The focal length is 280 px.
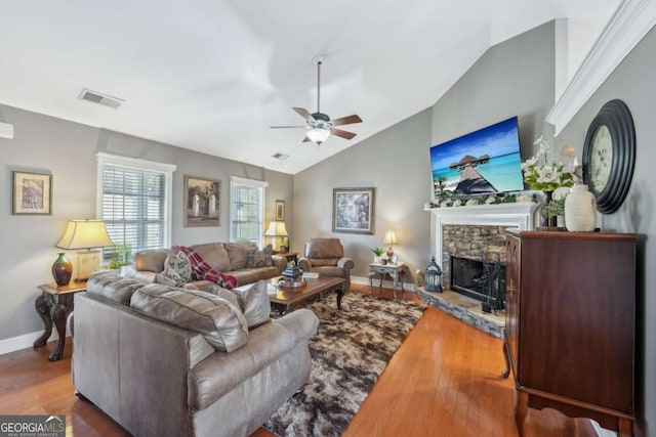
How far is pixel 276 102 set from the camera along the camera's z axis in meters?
3.94

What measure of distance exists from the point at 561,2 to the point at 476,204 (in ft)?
7.72

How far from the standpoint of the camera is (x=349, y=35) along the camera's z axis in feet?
9.72

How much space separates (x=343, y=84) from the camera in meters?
3.85

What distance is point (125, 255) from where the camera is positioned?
3879 mm

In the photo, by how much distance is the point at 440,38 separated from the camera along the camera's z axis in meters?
3.38

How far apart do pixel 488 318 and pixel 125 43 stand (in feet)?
15.9

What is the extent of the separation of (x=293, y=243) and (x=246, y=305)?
5188 millimetres

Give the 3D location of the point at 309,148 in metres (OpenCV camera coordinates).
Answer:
(-0.40, -1.46, 5.81)

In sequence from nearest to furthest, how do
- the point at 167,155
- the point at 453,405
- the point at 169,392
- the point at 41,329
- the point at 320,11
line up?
the point at 169,392 < the point at 453,405 < the point at 320,11 < the point at 41,329 < the point at 167,155

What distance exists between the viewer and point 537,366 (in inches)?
65.2

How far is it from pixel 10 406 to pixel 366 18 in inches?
174

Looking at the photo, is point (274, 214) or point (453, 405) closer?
point (453, 405)

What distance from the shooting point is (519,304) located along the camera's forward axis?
5.58 ft

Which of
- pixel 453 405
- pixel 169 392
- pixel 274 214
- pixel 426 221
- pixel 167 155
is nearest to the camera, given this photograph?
pixel 169 392

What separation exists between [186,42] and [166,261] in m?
2.51

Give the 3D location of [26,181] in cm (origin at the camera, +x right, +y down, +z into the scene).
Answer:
(-321, -39, 296)

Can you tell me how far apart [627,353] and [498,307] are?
2.41 metres

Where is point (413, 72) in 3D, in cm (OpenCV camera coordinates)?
(122, -209, 396)

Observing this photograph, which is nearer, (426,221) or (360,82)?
(360,82)

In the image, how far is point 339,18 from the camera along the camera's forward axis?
2723mm

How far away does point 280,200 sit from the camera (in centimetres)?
666

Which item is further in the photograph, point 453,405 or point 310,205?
point 310,205
